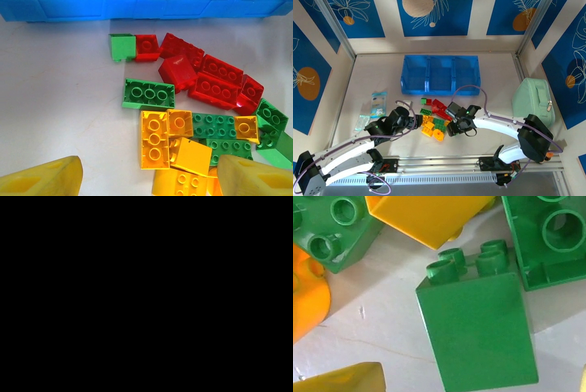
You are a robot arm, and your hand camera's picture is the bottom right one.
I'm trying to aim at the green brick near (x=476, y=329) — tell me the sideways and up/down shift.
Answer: left by 0.2 cm, then up by 1.0 cm
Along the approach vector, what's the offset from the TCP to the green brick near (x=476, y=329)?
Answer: 1.0 cm
